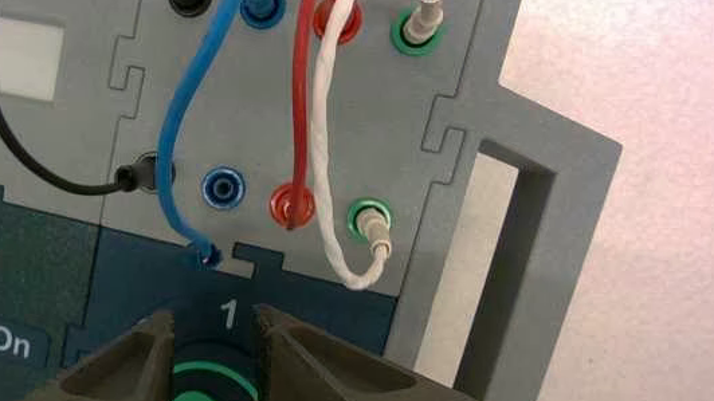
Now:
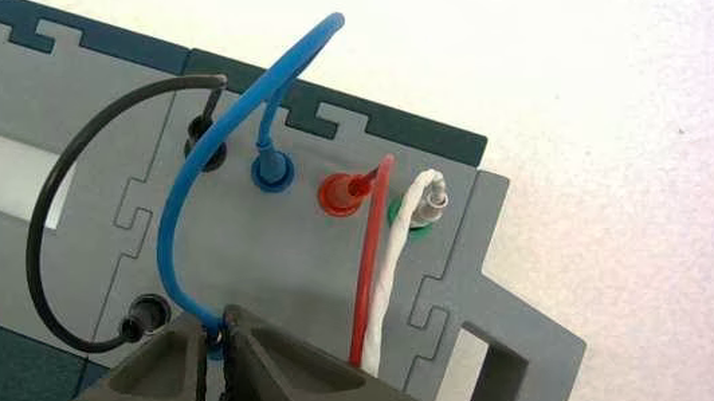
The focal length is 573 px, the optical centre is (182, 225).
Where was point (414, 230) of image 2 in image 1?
[419, 45]
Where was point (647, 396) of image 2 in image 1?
[713, 216]
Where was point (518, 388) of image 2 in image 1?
[546, 202]
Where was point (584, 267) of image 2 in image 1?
[637, 84]
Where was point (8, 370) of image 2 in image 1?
[29, 245]
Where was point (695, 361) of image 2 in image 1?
out of view
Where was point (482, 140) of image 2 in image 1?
out of view
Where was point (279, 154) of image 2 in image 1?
out of view
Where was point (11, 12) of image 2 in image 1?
out of view
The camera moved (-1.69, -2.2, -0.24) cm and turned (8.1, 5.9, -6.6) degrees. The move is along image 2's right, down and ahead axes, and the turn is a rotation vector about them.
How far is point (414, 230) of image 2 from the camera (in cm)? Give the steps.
In image 1: (419, 45)
Lens distortion: small
With the camera's turn undone = (419, 45) rotated by (-8.1, -5.9, 6.6) degrees = (360, 158)
Parallax in y = 158 − 230 = -72 px
Pixels from centre = 158 − 225 = -67 px
Depth = (focal length × move down − pixels from centre × move ahead) ÷ parallax = (573 × (-2.2) − (-67) × (-0.24)) ÷ (-72) = (-1260.6 − 16.08) ÷ (-72) = -1276.68 ÷ (-72) = 17.7 cm
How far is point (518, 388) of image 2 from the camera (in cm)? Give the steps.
In image 1: (546, 202)
Lens distortion: small
With the camera's turn undone = (546, 202) rotated by (-8.1, -5.9, 6.6) degrees = (467, 319)
Parallax in y = 319 − 388 = -69 px
Pixels from centre = 319 − 225 = 94 px
Depth = (focal length × move down − pixels from centre × move ahead) ÷ parallax = (573 × (-2.2) − 94 × (-0.24)) ÷ (-69) = (-1260.6 − (-22.56)) ÷ (-69) = -1238.04 ÷ (-69) = 17.9 cm
